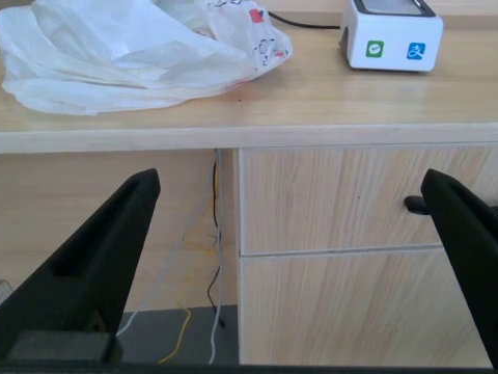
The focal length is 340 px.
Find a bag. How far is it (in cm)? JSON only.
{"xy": [134, 52], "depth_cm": 29.6}
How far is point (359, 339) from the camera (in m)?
0.533
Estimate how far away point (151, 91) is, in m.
0.291
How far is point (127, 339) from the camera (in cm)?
110.6
